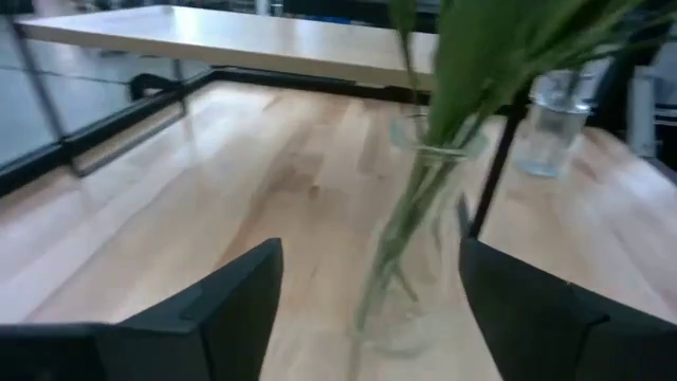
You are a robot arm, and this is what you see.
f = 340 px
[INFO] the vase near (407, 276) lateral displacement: 44 mm to the right
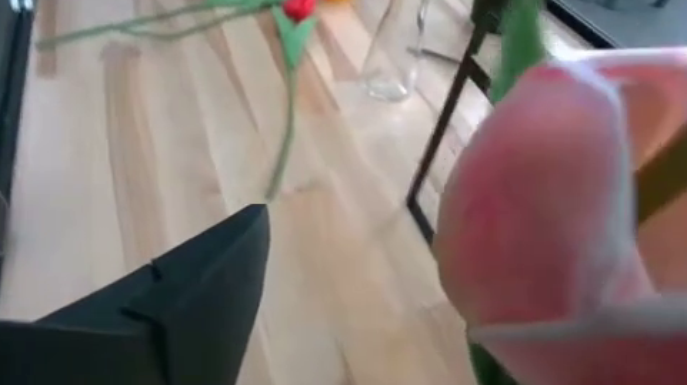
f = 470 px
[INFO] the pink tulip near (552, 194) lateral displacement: 15 mm to the right
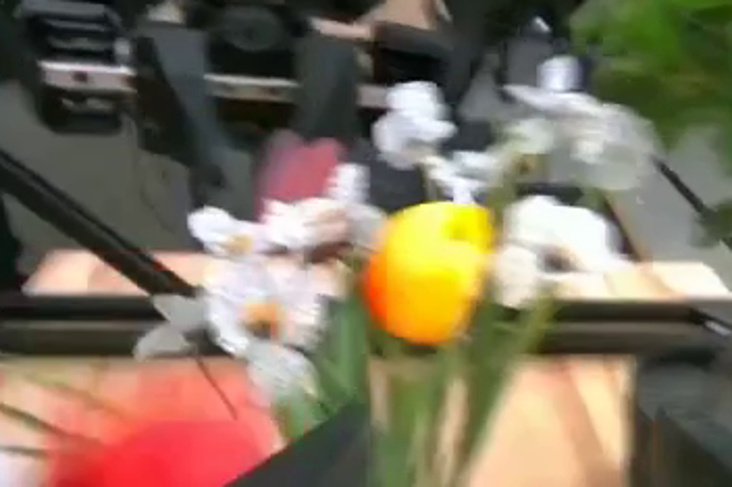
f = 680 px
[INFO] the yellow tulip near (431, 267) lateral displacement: 20 mm to the left
